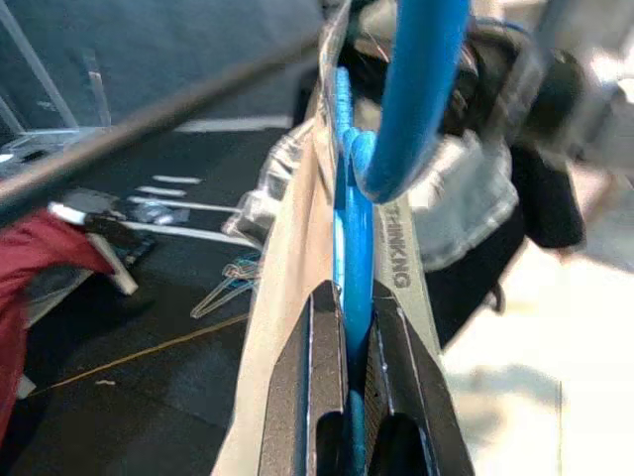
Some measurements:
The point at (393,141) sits 64 mm from the camera.
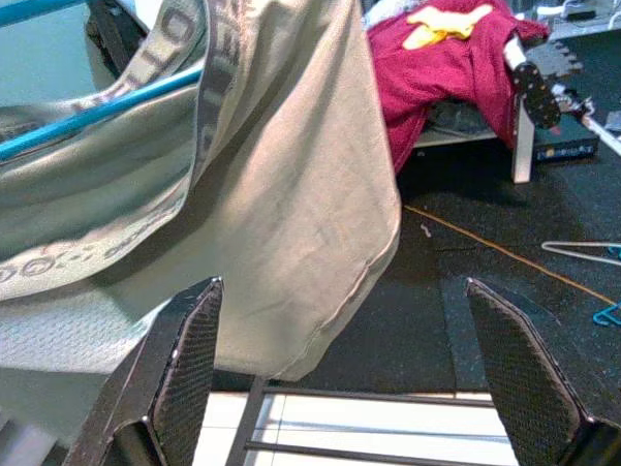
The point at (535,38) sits 1150 mm from the camera.
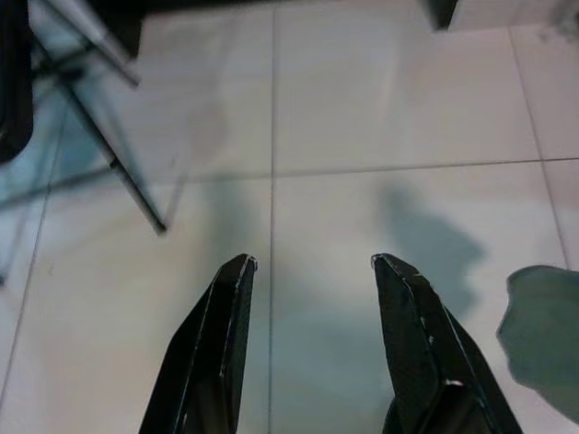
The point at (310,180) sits 823 mm from the camera.
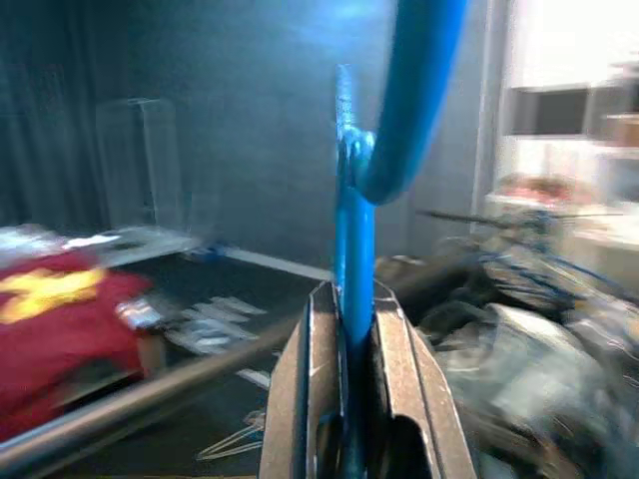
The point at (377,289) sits 91 mm from the camera.
